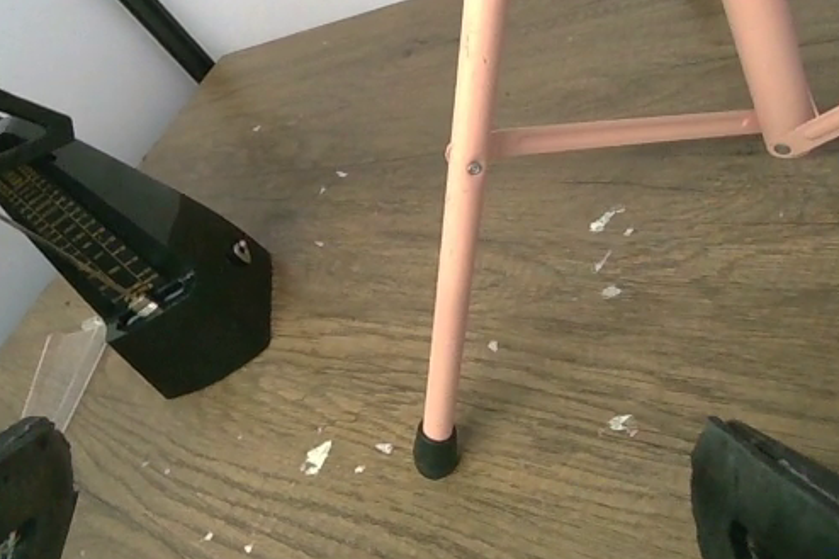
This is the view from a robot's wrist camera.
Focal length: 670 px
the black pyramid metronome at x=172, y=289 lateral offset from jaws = left 134 millimeters
